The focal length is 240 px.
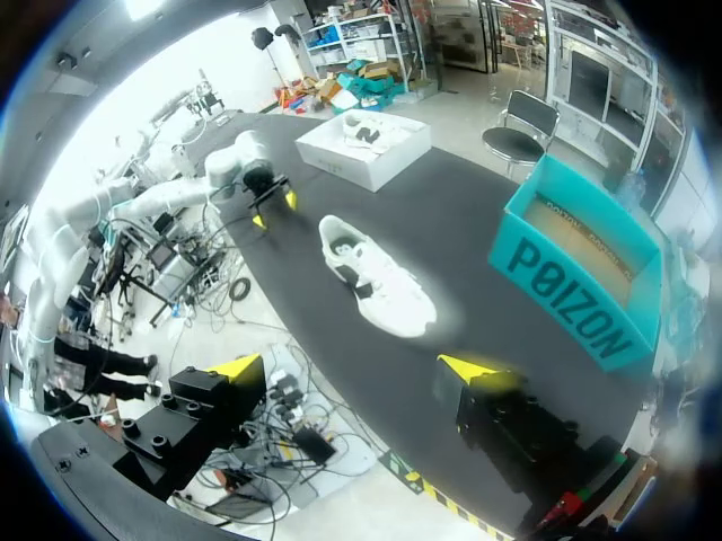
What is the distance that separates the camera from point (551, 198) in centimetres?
45.6

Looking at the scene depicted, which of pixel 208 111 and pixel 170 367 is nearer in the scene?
pixel 208 111

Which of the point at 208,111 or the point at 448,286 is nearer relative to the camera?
the point at 448,286

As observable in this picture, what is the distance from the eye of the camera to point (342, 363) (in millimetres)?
431

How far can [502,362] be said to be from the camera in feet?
1.148

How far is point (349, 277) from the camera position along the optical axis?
0.438m

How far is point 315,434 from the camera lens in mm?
907

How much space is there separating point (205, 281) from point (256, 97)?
159.35 inches

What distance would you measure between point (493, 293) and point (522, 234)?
0.467ft

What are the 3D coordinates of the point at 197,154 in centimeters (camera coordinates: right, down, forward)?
(-129.7, -98.6, 149.5)

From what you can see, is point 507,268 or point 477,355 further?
point 507,268

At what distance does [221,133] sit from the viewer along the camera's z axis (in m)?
1.599

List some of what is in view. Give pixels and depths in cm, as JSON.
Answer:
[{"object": "shoe", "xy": [378, 281], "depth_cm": 40.7}]

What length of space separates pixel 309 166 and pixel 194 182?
42.2cm

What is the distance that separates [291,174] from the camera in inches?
32.00

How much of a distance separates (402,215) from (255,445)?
1182 millimetres

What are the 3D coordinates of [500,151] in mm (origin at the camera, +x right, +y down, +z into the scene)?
(739, -613, 918)

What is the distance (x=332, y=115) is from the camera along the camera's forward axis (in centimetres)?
284.9
